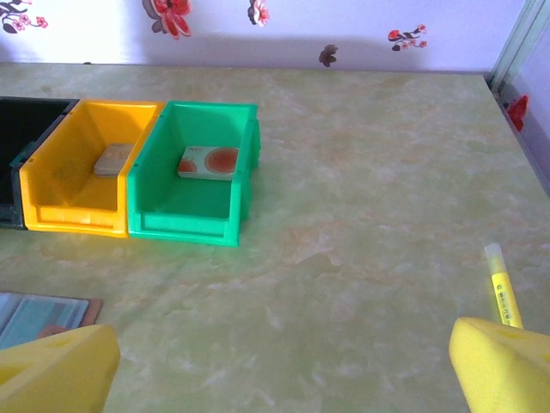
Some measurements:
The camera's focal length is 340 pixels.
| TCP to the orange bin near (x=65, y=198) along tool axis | 31 centimetres |
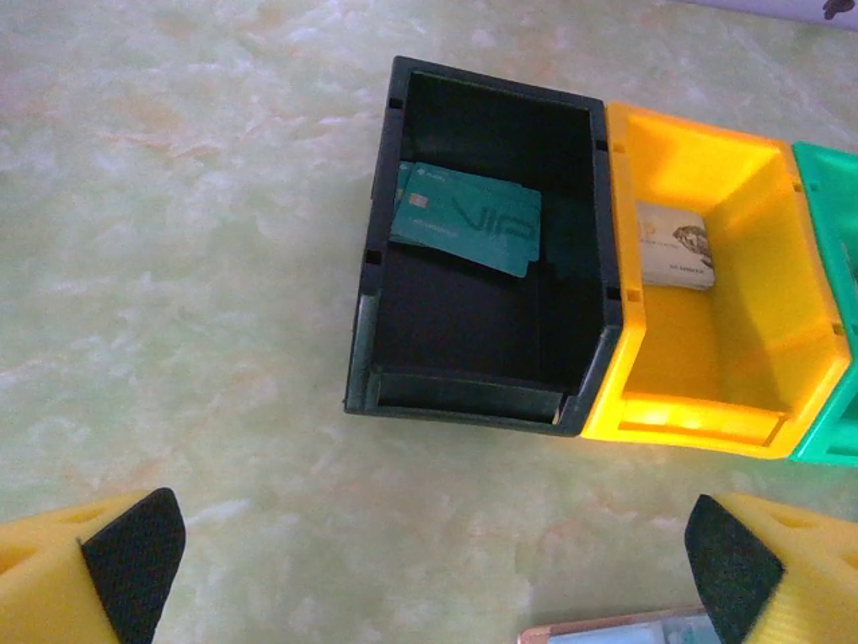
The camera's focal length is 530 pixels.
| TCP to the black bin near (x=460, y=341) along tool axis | 19 centimetres |
